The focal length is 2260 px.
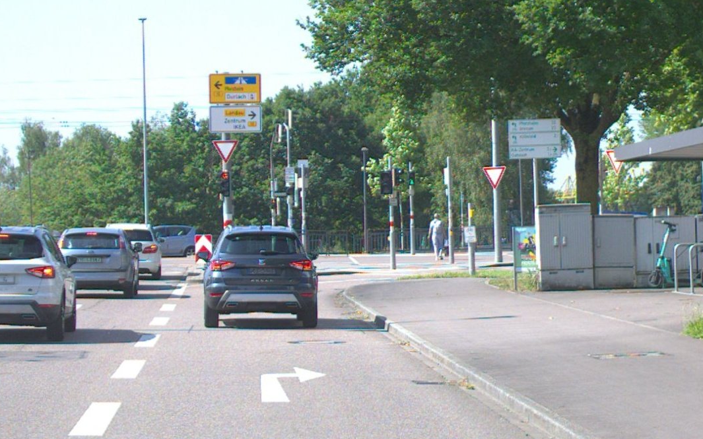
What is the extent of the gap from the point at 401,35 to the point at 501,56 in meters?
2.01

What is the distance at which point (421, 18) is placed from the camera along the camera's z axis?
45.6m

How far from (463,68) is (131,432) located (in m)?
27.9

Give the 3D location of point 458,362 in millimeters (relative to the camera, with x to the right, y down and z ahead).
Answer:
(1203, 1591, 25381)

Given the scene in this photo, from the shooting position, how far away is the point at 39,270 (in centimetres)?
2949

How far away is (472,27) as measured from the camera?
43.5 m

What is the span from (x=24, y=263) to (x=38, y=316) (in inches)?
28.1

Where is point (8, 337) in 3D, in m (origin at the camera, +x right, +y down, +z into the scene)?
(-4.68, 1.60, 30.89)

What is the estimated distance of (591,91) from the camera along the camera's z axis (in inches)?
1766

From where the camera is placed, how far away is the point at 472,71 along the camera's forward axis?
44300mm

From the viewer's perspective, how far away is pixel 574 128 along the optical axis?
43.6m

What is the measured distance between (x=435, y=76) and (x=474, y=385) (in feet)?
79.2

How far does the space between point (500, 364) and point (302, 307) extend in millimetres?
10088

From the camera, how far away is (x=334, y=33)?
161 ft

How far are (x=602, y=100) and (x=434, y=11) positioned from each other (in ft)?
13.0

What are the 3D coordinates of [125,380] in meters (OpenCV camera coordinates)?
(-2.27, 1.61, 22.71)

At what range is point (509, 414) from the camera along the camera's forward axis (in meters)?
18.7

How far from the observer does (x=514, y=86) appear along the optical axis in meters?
47.4
